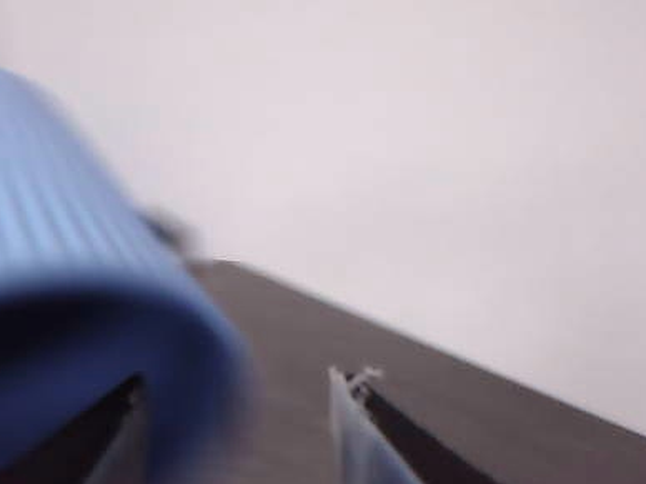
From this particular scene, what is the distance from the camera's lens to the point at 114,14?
3.766 ft

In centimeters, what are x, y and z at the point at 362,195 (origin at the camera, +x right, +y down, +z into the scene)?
(5.0, -6.0, 98.0)

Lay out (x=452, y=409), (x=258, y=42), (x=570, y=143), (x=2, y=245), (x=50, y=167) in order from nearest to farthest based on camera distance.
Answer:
(x=2, y=245)
(x=50, y=167)
(x=570, y=143)
(x=452, y=409)
(x=258, y=42)

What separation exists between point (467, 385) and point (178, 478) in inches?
32.00

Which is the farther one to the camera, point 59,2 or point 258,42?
point 59,2

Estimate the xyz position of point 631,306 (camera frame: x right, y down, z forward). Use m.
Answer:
(0.318, 0.068, 0.814)

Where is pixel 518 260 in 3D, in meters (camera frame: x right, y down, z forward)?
(0.220, 0.021, 0.875)

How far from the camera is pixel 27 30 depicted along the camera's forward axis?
52.14 inches

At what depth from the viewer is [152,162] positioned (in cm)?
123.3

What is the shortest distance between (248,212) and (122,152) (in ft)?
0.985

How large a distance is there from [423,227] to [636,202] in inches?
9.87

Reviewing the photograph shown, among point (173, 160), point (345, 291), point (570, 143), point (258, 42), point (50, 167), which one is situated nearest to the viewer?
point (50, 167)

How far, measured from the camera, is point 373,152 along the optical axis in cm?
94.2

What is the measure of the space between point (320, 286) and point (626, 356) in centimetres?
41.9

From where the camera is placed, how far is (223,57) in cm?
103.7

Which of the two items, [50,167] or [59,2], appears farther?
[59,2]

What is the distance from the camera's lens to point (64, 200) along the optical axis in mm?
137

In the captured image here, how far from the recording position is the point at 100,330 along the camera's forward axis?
0.550 ft

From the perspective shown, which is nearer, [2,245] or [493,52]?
[2,245]

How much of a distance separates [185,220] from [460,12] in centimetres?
60.4

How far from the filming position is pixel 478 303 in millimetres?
934

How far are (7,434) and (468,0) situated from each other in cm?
72.6

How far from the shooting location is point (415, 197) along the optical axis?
930mm
